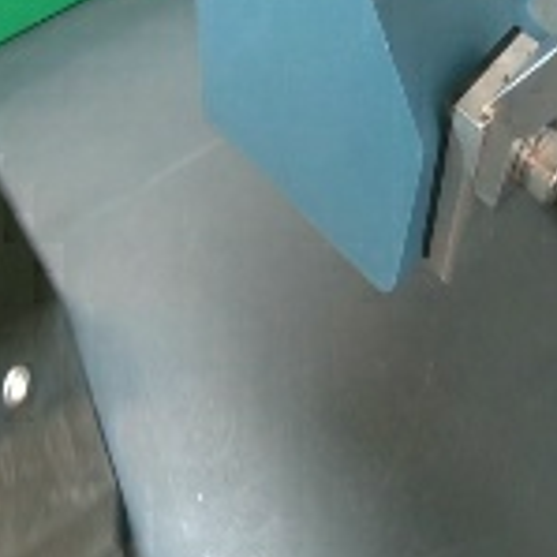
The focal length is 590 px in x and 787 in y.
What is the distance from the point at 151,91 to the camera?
30.7cm

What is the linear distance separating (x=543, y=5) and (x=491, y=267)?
165 millimetres

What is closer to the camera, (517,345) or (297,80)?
(297,80)

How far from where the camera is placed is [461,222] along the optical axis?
118 mm

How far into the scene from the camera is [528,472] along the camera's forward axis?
8.24 inches

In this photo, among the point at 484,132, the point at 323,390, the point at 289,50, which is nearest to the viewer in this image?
the point at 484,132

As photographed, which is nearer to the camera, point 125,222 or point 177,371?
point 177,371

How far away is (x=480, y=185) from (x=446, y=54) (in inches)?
0.84

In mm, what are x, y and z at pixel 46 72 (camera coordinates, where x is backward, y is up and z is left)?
(-320, 84, 124)

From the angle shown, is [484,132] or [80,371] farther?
[80,371]

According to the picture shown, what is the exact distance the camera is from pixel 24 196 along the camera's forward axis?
0.284 metres

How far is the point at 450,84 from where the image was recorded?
0.114m

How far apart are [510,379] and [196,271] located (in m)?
0.135

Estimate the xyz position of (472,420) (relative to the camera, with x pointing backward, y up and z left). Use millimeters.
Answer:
(-219, -41, -74)

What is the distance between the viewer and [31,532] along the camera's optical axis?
210mm

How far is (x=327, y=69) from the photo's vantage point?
0.395 feet

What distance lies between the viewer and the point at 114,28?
1.086ft

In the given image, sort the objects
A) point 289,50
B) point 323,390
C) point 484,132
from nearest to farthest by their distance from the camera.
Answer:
point 484,132 < point 289,50 < point 323,390

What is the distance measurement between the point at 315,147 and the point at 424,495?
0.395 feet

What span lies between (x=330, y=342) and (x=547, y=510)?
0.093 meters

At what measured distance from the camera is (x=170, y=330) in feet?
0.810

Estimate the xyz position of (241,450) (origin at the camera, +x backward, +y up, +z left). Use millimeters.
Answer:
(-223, -48, 14)

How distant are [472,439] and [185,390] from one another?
112 mm
